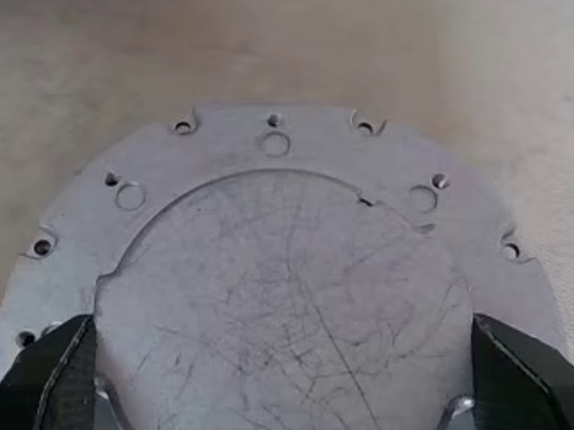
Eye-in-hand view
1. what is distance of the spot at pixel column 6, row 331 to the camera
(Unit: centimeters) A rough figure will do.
10 cm.
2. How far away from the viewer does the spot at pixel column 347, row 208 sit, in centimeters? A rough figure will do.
11 cm.
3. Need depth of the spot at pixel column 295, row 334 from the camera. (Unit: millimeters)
103 mm.
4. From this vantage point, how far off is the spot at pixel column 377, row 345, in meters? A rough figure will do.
0.10 m.
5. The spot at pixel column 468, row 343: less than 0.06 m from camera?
No.
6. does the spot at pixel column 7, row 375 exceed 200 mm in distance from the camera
No.
